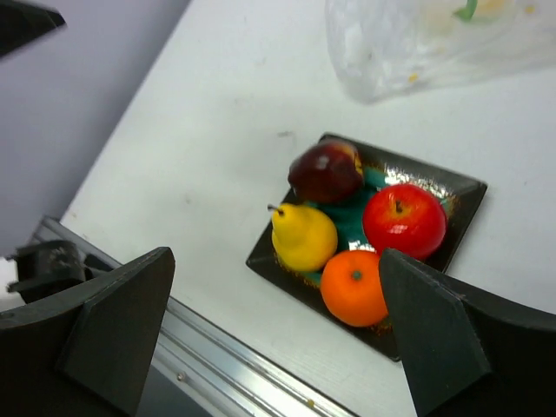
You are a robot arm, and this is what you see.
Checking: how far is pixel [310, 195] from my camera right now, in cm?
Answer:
38.7 cm
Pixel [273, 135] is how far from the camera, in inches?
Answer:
20.0 in
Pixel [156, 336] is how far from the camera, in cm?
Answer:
13.0 cm
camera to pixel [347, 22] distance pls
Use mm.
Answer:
523 mm
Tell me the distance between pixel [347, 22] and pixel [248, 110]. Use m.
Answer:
0.203 m
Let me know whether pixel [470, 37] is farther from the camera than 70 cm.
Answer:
no
